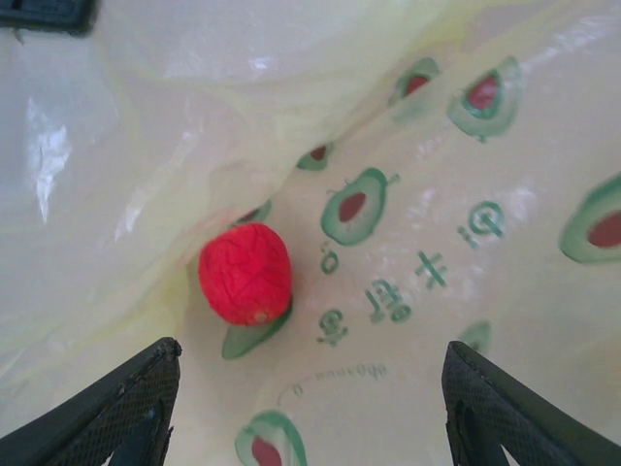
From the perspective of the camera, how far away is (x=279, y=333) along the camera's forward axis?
261 millimetres

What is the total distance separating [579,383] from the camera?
7.61 inches

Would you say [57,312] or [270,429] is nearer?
[270,429]

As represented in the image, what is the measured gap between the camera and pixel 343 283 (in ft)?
0.860

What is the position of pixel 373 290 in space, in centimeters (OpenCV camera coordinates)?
(4.3, 4.0, 25.3)

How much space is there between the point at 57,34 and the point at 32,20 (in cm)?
2.8

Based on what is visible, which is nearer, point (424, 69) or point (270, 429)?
point (270, 429)

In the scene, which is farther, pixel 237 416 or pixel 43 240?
pixel 43 240

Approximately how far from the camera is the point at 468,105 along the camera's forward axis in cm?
29.4

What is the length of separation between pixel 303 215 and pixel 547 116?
0.619ft

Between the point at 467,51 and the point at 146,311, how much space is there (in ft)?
1.119

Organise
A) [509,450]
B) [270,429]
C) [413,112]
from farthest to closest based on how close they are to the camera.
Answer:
[413,112], [270,429], [509,450]

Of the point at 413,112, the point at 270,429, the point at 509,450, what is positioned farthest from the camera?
the point at 413,112

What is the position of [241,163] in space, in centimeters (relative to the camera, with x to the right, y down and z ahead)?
(-5.9, -5.9, 33.9)

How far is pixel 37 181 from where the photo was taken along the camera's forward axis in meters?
0.386

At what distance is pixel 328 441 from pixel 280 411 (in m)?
0.035

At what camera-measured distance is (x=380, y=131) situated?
1.015 ft

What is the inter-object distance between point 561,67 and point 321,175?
7.71 inches

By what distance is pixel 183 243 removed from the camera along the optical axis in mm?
321

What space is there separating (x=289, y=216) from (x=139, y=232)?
142 millimetres

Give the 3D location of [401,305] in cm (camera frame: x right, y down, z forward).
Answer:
(5.9, 4.7, 24.2)

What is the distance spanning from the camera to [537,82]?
28.4 cm

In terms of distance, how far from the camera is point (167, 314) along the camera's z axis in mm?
297
